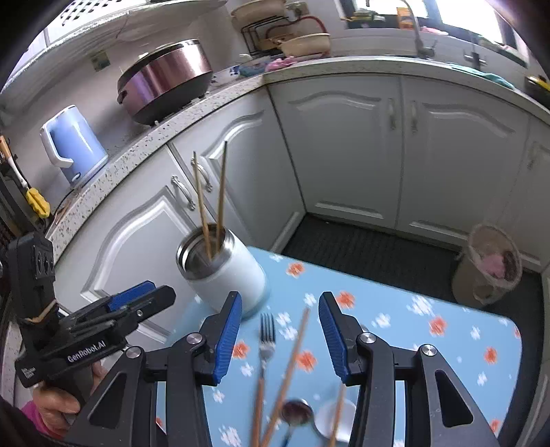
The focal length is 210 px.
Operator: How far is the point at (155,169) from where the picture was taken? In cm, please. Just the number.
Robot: 40
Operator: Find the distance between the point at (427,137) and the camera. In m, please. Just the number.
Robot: 0.47
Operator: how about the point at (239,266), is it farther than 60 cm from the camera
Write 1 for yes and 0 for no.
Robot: 0
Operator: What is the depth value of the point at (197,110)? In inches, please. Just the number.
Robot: 17
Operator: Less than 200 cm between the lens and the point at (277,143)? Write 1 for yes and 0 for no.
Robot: 1
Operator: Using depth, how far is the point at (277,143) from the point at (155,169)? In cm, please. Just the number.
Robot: 50
